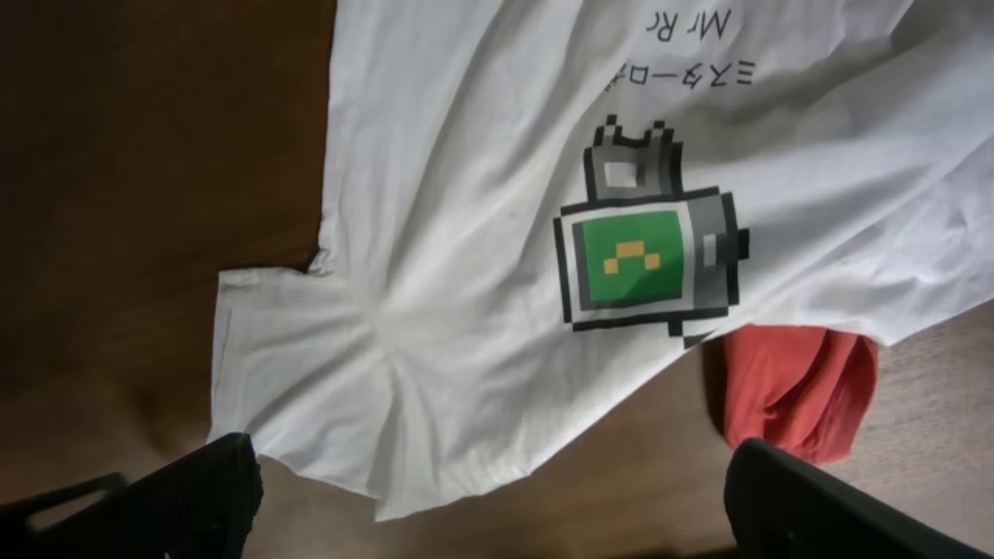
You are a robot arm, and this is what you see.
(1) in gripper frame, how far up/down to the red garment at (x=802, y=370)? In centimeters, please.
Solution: The up/down move of the end effector in its own frame that lines it up with the red garment at (x=802, y=370) is 12.7 cm down.
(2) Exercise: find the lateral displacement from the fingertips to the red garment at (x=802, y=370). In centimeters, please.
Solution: The sideways correction needed to align the end effector with the red garment is 20.8 cm right.
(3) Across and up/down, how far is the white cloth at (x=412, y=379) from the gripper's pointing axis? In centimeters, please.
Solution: The sideways and vertical offset from the gripper's axis to the white cloth at (x=412, y=379) is 6.3 cm left and 15.9 cm down.
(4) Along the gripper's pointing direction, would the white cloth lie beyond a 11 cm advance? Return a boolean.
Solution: True
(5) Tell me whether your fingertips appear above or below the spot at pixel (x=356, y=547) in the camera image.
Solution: The fingertips appear above the spot at pixel (x=356, y=547) in the camera image.
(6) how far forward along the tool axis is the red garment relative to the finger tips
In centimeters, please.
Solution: To be level with the red garment, the gripper must still advance 21.3 cm.
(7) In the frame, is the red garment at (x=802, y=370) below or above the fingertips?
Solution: The red garment at (x=802, y=370) appears above the fingertips in the frame.
